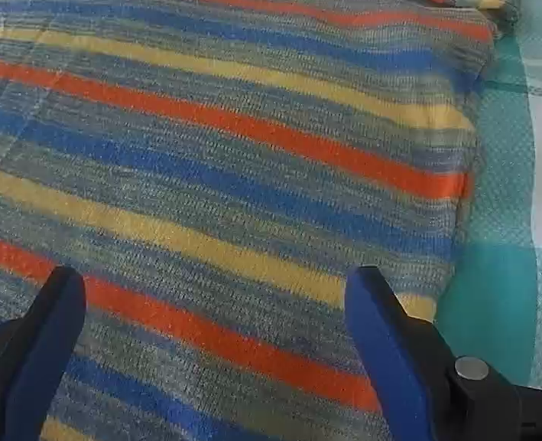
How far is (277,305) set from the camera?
0.14 metres

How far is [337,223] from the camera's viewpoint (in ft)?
0.50

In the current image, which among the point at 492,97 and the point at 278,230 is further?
the point at 492,97

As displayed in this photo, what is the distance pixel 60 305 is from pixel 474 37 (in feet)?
0.62

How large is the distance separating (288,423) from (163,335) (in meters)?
0.04

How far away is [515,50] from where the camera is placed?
0.19 meters

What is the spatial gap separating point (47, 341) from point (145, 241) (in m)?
0.07

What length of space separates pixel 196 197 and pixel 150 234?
2.0 cm

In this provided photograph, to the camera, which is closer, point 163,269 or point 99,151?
point 163,269

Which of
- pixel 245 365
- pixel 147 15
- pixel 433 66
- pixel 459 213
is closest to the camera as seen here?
pixel 245 365

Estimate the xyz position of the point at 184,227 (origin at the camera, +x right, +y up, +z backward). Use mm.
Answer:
(-28, -3, -150)

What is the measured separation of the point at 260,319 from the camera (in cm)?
13.8

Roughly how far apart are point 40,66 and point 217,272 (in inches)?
5.17

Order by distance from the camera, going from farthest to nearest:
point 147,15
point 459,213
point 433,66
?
point 147,15 > point 433,66 > point 459,213

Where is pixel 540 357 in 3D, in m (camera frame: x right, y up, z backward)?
(0.087, -0.046, -0.129)

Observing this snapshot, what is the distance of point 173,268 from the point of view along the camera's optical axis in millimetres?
144

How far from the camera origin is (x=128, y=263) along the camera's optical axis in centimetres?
14.4

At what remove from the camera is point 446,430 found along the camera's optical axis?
0.226 ft

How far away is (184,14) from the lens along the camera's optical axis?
0.21m

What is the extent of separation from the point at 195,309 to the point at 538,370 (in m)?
0.11

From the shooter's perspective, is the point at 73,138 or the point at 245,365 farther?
the point at 73,138

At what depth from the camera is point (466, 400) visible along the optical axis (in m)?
0.07

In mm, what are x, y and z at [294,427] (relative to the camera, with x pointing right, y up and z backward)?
(8, -58, -123)
